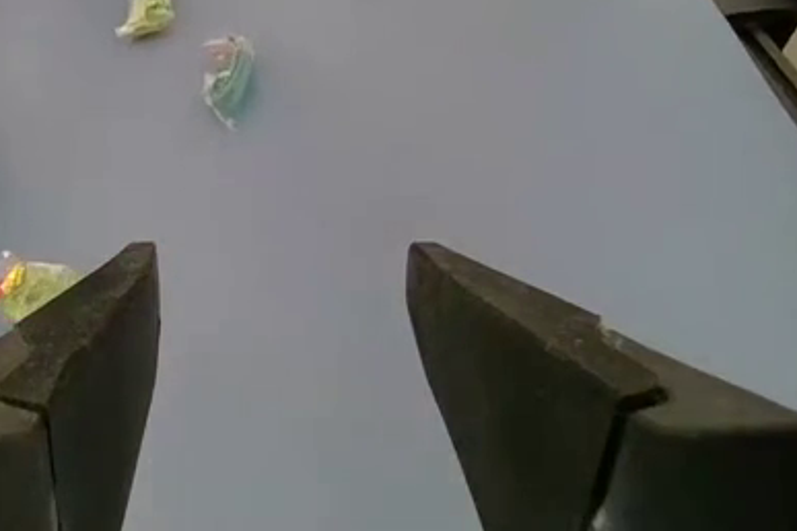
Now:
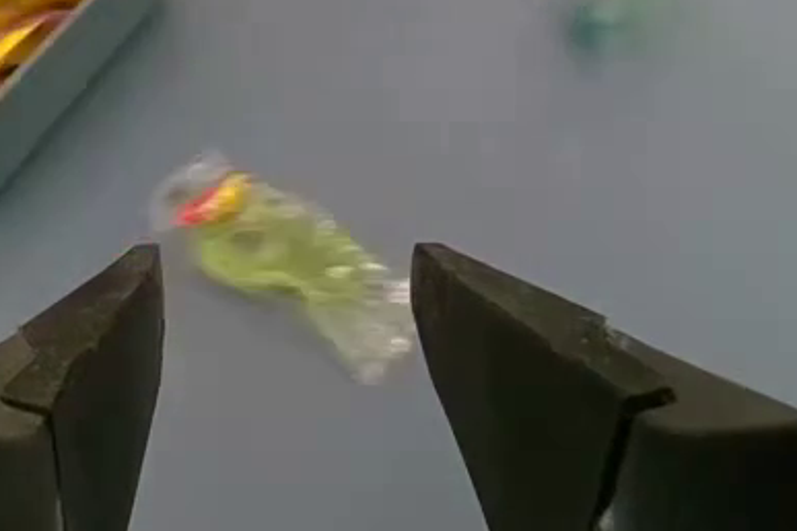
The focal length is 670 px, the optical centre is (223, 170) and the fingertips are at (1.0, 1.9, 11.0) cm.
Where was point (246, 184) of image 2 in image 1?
[23, 266]
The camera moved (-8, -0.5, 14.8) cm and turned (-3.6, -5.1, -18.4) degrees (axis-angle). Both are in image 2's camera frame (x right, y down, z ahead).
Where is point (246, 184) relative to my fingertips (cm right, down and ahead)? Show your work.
Match in image 1: (23, 266)
Lens distortion: small
With the camera's turn undone = (23, 266) rotated by (3.6, 5.1, 18.4) degrees = (73, 166)
Disparity in x = 73 - 246 = -173 px
Pixels from centre = 73 - 223 = -150 px
Depth = (focal length × move right - pixels from centre × move ahead) / disparity = (670 × (-8) - (-150) × 14.8) / (-173) = (-5360 - (-2220)) / (-173) = -3140 / (-173) = 18.2 cm
Right of the camera = (x - centre x) × depth / focal length = (246 - 223) × 18.2 / 670 = 0.6 cm
Down from the camera = (y - centre y) × depth / focal length = (184 - 170) × 18.2 / 670 = 0.4 cm
From the fingertips = (right, down, depth) - fingertips = (0.6, 0.4, 18.2) - (1.0, 1.9, 11.0) = (-0.4, -1.5, 7.2) cm
Between the fingers? no
